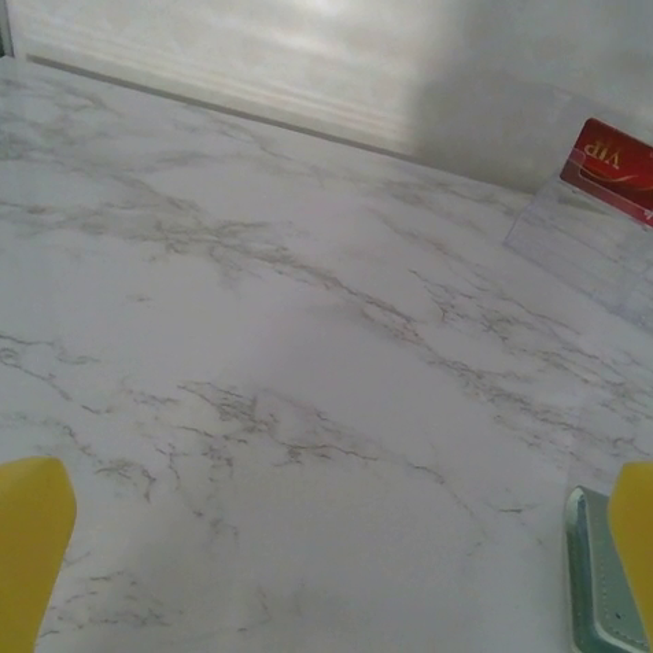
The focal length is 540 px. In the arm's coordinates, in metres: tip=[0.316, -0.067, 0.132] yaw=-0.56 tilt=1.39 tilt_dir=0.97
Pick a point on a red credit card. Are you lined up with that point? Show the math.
Red credit card: at (626, 173)
Spot straight below the gripper: below the picture
Offset right in the picture ≈ 0.227 m
Offset up in the picture ≈ 0.334 m
Picture right, in the arm's axes = (cos(yaw), sin(yaw)) = (cos(-0.56), sin(-0.56)) = (0.847, -0.531)
Picture up, in the arm's axes = (-sin(yaw), cos(yaw)) = (0.531, 0.847)
Move = offset right × picture right + offset up × picture up = 0.227 × (0.847, -0.531) + 0.334 × (0.531, 0.847) = (0.370, 0.162) m
Target = tip + move = (0.316, -0.067) + (0.370, 0.162) = (0.686, 0.095) m
Length of the move = √(0.370² + 0.162²) = 0.404 m
Lined up (within 0.02 m)? 0.404 ≥ 0.02, so no
